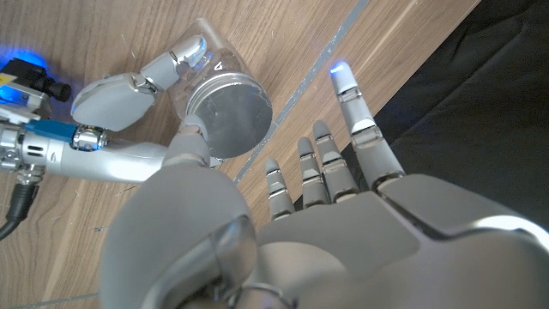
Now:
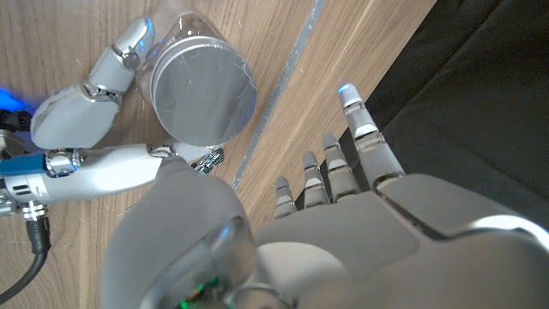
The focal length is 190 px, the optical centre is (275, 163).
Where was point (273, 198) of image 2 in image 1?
[267, 205]
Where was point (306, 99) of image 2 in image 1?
[315, 114]
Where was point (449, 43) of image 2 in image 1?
[440, 89]
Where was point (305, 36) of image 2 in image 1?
[324, 58]
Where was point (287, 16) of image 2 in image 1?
[312, 38]
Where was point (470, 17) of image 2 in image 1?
[459, 70]
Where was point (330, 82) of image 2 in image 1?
[338, 103]
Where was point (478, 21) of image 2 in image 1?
[465, 75]
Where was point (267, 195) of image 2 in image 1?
[262, 200]
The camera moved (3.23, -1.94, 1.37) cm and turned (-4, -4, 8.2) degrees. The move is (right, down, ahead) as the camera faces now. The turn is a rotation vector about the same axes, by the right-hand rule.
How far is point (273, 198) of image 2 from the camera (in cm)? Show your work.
Match in image 1: (267, 205)
Lens distortion: small
With the camera's turn undone = (267, 205) rotated by (4, 4, -8.2) degrees = (285, 191)
Shift in x = 285 - 273 = 12 px
Pixels from centre = 285 - 275 = 10 px
Depth = (focal length * move right - pixels from centre * move ahead) / shift = (190 * 3.23 - 10 * 1.37) / 12 = (613.7 - 13.7) / 12 = 600 / 12 = 50.0 cm
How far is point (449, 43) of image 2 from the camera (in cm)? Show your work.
Match in image 1: (440, 89)
Lens distortion: small, but non-square pixels can throw off triangulation
Depth ~ 39.8 cm
